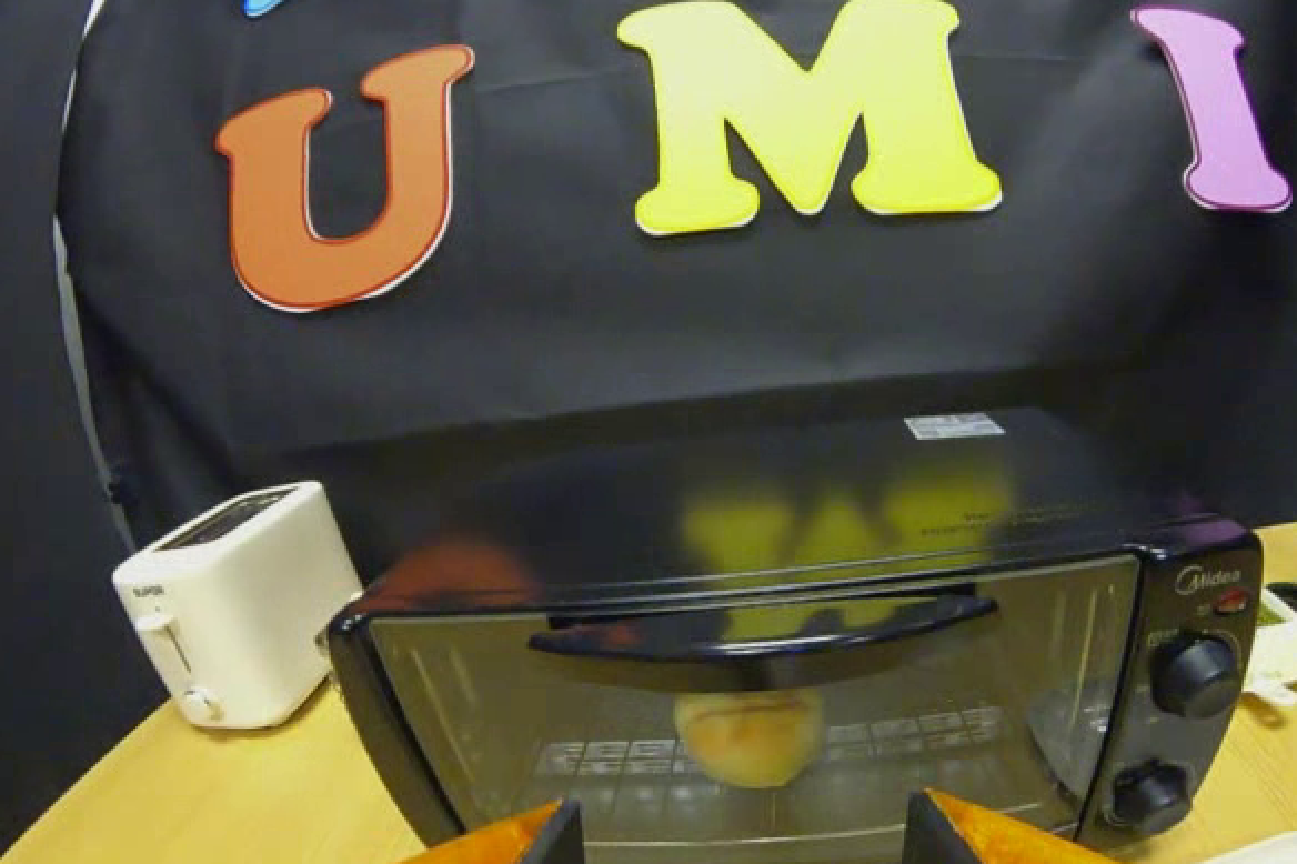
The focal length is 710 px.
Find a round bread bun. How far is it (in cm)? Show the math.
Location: (745, 729)
Edge pixels: (683, 742), (821, 737)
Span in pixels = sqrt((821 - 683)^2 + (742 - 737)^2) = 138 px
True span ≈ 4.6 cm
Distance = focal length * true span / span in pixels = 710 * 4.6 / 138 = 23.7 cm
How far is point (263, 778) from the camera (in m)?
0.36
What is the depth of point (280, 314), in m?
0.56
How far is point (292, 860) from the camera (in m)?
0.29
